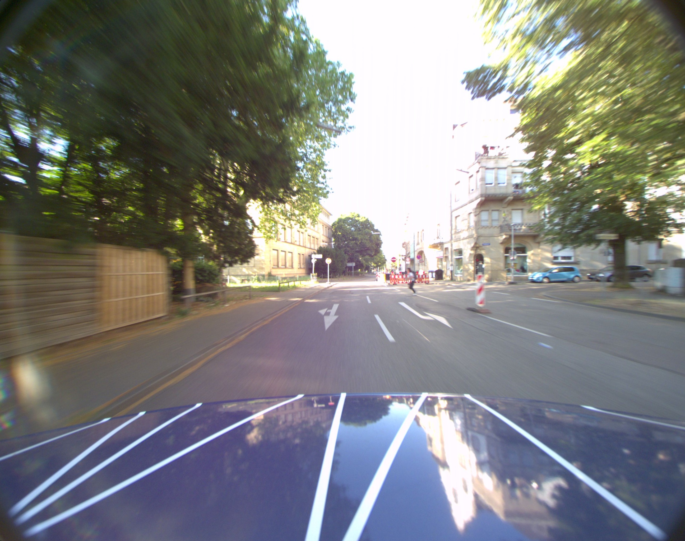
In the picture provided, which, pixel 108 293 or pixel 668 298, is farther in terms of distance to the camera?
pixel 668 298

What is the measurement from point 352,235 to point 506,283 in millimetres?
38904

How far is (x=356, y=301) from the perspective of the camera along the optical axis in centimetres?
1360

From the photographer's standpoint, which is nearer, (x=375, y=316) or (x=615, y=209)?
(x=375, y=316)

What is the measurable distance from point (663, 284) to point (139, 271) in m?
20.6

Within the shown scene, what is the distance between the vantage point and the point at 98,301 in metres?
4.81

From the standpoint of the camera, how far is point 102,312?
4.88m

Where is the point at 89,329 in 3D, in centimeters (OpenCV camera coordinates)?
(-490, 108, 463)

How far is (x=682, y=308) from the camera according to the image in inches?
335

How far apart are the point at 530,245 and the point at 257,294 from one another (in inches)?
1028

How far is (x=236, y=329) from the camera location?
22.2ft

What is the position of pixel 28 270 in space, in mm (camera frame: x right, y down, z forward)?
(-4861, -45, 3711)

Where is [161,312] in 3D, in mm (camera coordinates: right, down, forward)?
(-4896, 1043, 6465)

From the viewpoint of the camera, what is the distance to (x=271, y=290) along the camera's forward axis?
59.5 feet

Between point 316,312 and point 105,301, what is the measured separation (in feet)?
20.0

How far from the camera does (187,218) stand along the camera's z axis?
827 cm

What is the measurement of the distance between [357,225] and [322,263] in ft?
69.1

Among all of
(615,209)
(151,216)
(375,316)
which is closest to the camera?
(151,216)

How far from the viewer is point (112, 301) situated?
5.07 meters

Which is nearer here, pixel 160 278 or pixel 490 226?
pixel 160 278

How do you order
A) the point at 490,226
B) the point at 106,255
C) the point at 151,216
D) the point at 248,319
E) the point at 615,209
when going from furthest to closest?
the point at 490,226 → the point at 615,209 → the point at 248,319 → the point at 151,216 → the point at 106,255

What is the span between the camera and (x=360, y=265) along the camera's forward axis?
76.5 meters

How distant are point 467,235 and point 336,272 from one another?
85.0 feet
